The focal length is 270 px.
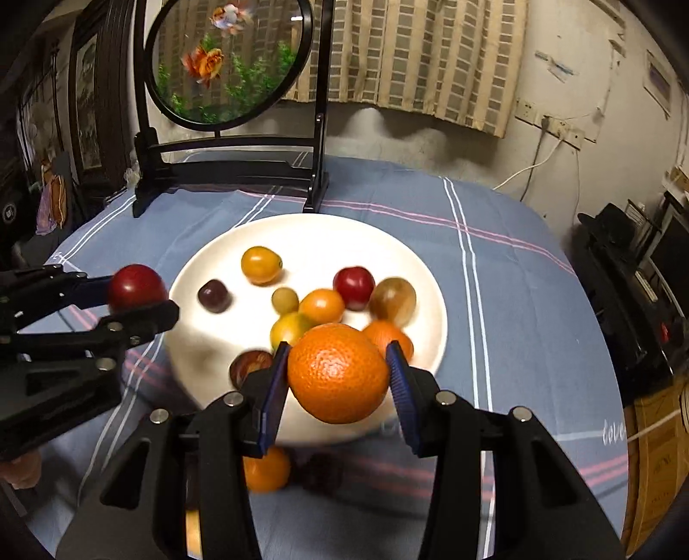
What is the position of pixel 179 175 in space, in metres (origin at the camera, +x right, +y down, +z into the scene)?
(-0.298, -0.196, 0.394)

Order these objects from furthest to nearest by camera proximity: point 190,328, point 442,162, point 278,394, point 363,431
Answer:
point 442,162 > point 190,328 > point 363,431 > point 278,394

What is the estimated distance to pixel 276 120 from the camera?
35.33 inches

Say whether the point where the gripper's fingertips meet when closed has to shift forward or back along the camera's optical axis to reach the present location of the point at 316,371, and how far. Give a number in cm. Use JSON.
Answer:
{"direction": "back", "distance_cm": 3.5}

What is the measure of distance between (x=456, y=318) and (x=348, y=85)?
83.8 centimetres

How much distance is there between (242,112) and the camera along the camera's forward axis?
1.031 ft

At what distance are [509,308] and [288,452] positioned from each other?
25.9 centimetres

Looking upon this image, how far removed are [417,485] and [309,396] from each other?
0.419 ft

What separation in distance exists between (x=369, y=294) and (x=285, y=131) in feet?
3.169

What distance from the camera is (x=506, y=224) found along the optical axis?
0.370 metres

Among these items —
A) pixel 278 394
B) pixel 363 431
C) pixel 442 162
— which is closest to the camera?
pixel 278 394

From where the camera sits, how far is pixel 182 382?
0.502ft

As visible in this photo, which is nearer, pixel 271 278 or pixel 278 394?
pixel 278 394

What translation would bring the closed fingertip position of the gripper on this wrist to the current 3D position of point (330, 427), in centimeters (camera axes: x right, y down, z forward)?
(-0.8, 5.8, 2.3)

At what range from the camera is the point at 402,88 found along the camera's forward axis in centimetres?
66.0

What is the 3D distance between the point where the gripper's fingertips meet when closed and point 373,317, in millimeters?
97

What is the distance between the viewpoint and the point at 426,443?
0.062m

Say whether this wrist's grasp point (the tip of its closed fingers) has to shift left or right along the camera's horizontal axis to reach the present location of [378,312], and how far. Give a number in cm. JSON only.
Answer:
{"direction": "right", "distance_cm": 3.0}

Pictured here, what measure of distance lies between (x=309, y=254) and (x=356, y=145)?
806 mm

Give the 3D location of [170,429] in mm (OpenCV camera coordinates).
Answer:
(-51, 45, 58)

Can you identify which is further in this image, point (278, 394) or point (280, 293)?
point (280, 293)

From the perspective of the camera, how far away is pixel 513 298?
0.849 feet

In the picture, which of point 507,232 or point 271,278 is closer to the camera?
point 271,278

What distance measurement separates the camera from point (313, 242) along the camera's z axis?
304 millimetres

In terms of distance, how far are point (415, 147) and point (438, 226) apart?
68.7 centimetres

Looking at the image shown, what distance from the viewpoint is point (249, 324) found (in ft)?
0.752

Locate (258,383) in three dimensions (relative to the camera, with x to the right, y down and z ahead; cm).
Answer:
(-3.0, 3.7, 8.7)
